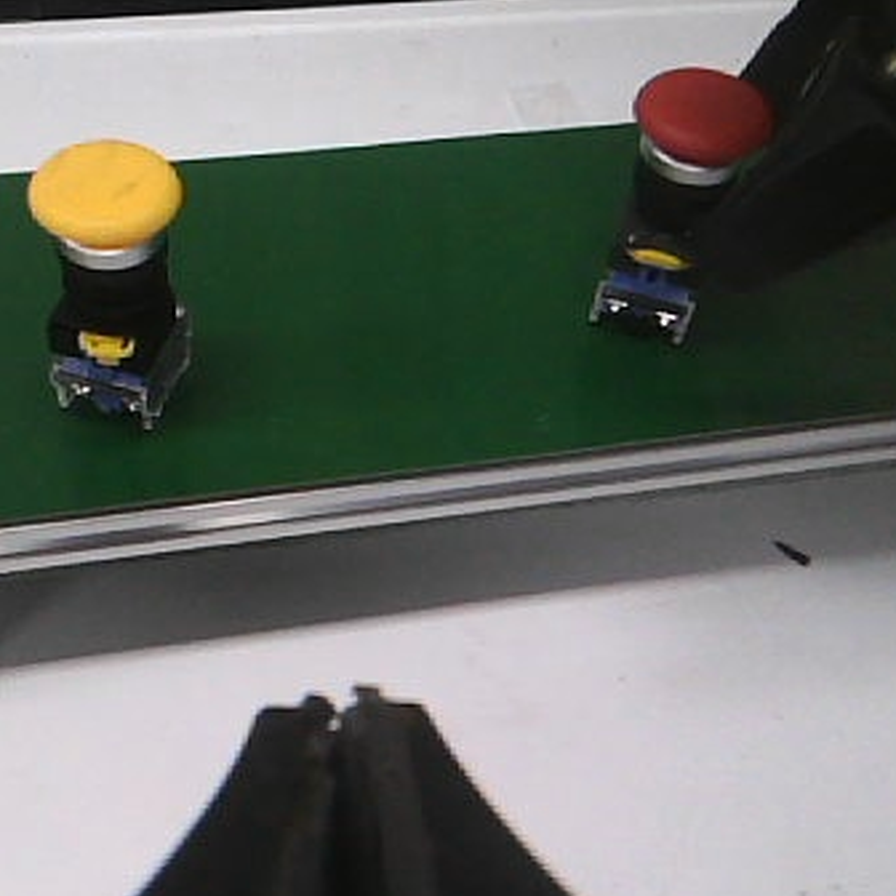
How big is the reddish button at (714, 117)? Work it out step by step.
Actual span ≈ 3.7 cm
Edges: (638, 117), (772, 117)
Span in the image = 772 - 638 = 134 px
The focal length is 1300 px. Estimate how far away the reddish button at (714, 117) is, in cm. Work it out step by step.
Depth = focal length × actual span / span in the image = 1300 × 3.7 / 134 = 35.9 cm
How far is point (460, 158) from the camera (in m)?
0.460
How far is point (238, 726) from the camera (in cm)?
39.5
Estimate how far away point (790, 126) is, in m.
0.314
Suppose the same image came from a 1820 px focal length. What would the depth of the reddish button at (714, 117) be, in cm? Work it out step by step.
Depth = focal length × actual span / span in the image = 1820 × 3.7 / 134 = 50.3 cm
